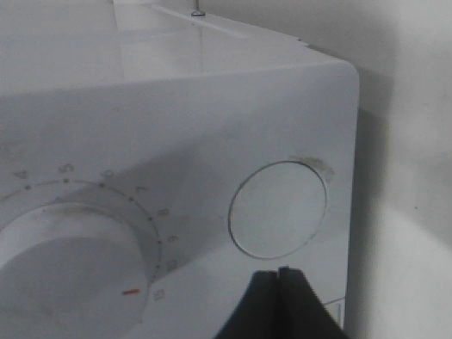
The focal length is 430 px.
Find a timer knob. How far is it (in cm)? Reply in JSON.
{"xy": [70, 285], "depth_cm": 10.1}
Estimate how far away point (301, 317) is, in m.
0.089
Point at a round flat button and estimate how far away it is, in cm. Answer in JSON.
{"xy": [277, 209], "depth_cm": 13.9}
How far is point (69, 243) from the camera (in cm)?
9.8
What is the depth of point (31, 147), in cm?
10.2
